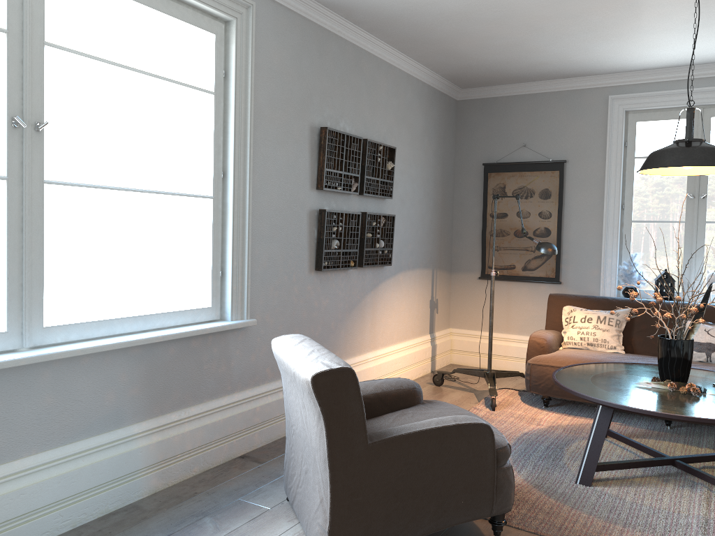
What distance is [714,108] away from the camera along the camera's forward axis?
5.11 m

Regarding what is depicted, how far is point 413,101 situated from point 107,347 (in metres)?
3.54

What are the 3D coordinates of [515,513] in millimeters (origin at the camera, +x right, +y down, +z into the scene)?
(730, 1151, 2858)

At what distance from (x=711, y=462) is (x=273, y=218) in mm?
2928

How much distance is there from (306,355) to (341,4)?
98.5 inches

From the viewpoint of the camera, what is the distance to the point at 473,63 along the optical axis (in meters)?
5.18

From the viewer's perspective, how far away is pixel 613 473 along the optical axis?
11.1ft

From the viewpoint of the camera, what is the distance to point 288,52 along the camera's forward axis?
12.5 ft

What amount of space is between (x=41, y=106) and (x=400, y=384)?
201 centimetres

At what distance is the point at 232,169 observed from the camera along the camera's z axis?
3.41m

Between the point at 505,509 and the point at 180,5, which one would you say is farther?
the point at 180,5

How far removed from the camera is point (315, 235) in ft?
13.7

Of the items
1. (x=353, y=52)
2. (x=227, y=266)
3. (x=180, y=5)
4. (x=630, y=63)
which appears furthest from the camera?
(x=630, y=63)

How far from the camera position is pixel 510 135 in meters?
5.94

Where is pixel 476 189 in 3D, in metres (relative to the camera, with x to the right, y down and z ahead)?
(1.18, -0.74, 6.13)

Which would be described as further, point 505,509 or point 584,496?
point 584,496

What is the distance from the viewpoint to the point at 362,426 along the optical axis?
229 cm

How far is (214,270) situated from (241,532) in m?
1.38

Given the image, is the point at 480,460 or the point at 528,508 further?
the point at 528,508

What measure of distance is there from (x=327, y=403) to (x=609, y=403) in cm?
155

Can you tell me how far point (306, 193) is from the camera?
404cm

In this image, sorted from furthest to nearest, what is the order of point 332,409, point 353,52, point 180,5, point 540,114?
1. point 540,114
2. point 353,52
3. point 180,5
4. point 332,409

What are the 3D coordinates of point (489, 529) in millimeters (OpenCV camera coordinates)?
(577, 1163, 2713)
